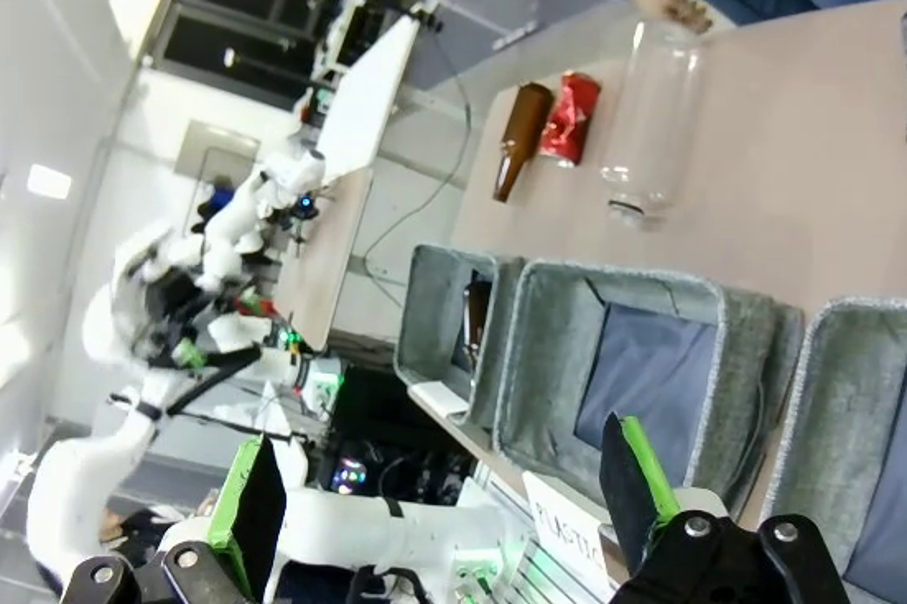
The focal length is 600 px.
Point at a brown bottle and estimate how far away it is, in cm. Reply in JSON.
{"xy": [534, 102], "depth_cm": 89.3}
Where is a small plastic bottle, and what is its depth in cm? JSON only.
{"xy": [646, 152], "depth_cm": 66.3}
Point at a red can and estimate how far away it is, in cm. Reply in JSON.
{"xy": [562, 142], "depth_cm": 77.7}
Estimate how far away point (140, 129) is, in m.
5.11
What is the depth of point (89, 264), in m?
5.02
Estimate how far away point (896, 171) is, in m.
0.36
